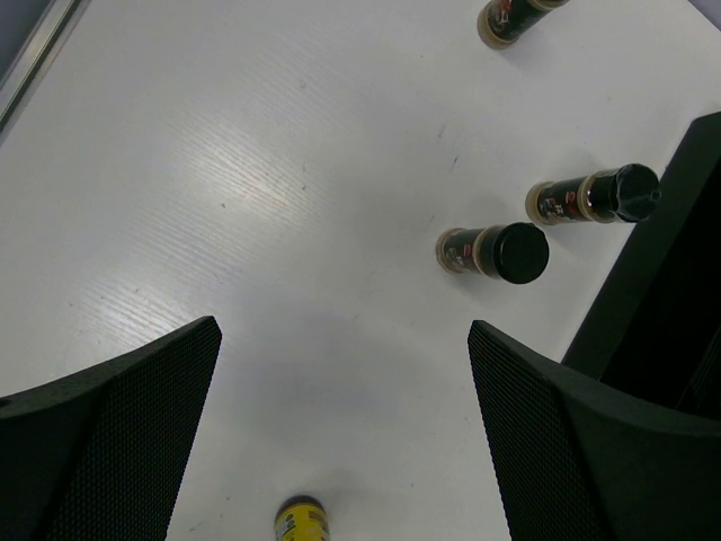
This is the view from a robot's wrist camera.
> What distance is point column 27, row 35 from the camera at? A rough figure will do.
31 cm.
> How far from the camera would you say the black tray at column 665, row 304 is? A rough figure will do.
37 cm.
> Judging from the image, how far is point column 33, row 44 from the black tray at column 665, row 304? A rough figure will do.
53 cm.
> What's the distance to point column 626, row 321 from the camera position? A rough figure will do.
37 cm.
